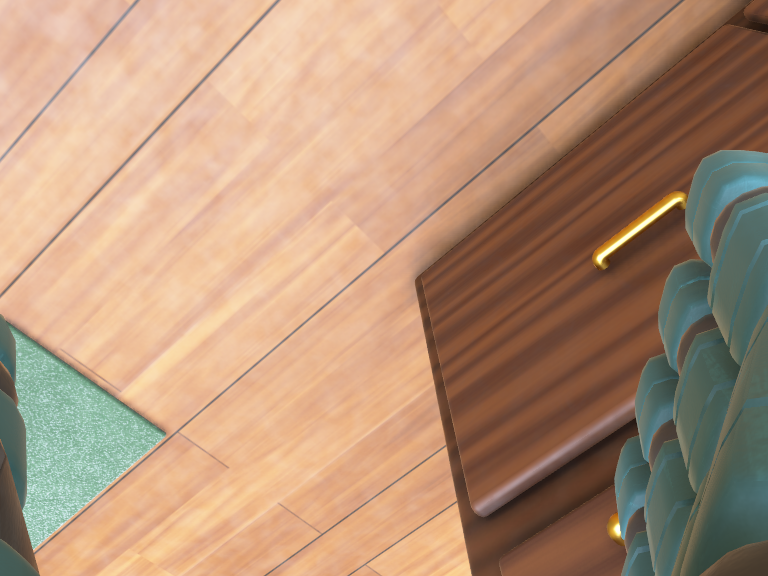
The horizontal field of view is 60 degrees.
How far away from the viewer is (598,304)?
69.9cm

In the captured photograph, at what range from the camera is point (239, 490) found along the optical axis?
134.5 centimetres

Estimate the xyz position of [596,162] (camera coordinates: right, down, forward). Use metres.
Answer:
(0.288, -0.170, 0.906)

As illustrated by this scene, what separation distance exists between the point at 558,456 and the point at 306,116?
0.637m

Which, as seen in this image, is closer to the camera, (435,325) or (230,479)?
(435,325)

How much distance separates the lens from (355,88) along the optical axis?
38.99 inches

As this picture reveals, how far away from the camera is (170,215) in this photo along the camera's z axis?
3.505ft

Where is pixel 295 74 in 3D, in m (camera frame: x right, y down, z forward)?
(-0.129, -0.312, 0.977)

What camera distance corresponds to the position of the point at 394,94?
3.272 feet

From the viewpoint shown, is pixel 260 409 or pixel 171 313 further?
pixel 260 409

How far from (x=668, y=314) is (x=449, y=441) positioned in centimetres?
62.2

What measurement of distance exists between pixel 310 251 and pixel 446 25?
1.342 feet

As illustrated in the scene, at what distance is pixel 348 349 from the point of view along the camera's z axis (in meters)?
1.202

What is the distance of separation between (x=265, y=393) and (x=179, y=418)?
173mm

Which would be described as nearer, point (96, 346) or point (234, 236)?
point (234, 236)

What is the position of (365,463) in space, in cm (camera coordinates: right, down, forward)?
(-3.7, 34.9, 132.8)

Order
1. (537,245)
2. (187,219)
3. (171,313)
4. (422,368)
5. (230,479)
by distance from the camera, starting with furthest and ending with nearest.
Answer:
(230,479) → (422,368) → (171,313) → (187,219) → (537,245)

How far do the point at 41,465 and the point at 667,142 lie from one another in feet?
3.989

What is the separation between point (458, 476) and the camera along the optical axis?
2.331 ft

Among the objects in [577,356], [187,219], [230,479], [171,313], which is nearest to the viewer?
[577,356]

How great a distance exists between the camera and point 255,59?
3.165 feet

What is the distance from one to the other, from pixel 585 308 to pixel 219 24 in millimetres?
637

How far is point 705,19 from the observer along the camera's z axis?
969mm
